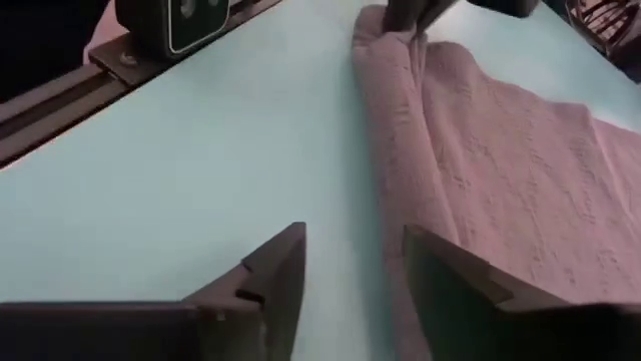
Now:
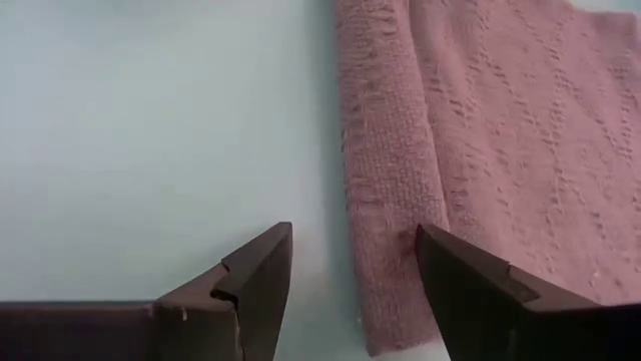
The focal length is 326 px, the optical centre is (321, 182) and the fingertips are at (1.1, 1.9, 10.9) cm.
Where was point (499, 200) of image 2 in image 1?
[493, 257]
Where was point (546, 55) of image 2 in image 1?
[522, 138]
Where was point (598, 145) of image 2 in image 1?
[566, 213]
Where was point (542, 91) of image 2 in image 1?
[520, 167]
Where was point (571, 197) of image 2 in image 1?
[548, 256]
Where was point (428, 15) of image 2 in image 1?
[434, 107]
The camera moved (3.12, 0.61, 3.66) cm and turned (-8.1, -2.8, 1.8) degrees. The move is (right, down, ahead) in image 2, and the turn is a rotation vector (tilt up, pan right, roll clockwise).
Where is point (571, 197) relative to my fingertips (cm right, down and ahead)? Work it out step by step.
In image 1: (548, 256)
Lens distortion: small
Without the rotation = (548, 256) rotated by (8.1, 2.8, -1.8) degrees = (569, 203)
Disparity in y = 203 - 197 = 6 px, too small to triangulate
Depth: about 15.9 cm
Right of the camera = (x - centre x) * depth / focal length = (571 - 321) * 15.9 / 326 = 12.2 cm
Down from the camera = (y - centre y) * depth / focal length = (197 - 182) * 15.9 / 326 = 0.7 cm
Offset = (right, down, depth) - fingertips = (12.2, 0.7, 15.9) - (1.1, 1.9, 10.9) = (11.1, -1.2, 5.0) cm
Would closing now pinch that exact spot? no
